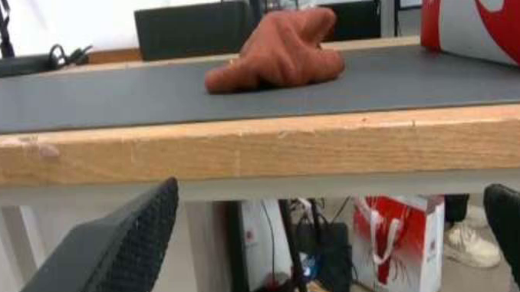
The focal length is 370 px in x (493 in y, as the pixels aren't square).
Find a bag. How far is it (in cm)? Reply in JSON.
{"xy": [397, 231], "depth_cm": 128.7}
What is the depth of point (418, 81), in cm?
29.4
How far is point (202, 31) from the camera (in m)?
0.769
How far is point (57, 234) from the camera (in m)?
1.049
